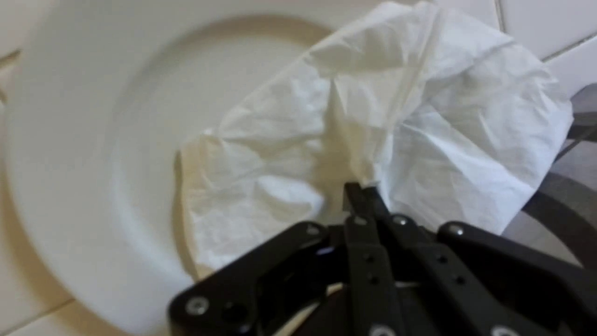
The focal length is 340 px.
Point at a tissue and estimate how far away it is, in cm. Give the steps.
Position in the image: (270, 135)
Edges: (182, 157), (568, 99)
Size in the image = sqrt((568 - 182)**2 + (157 - 99)**2) = 390 px
Physical size ~ 18.9 cm
Depth = focal length * physical size / size in the image = 340 * 18.9 / 390 = 16.5 cm
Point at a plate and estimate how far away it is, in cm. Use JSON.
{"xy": [60, 154], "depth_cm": 15.2}
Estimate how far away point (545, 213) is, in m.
0.149
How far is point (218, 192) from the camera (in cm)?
16.7
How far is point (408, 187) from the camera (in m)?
0.171
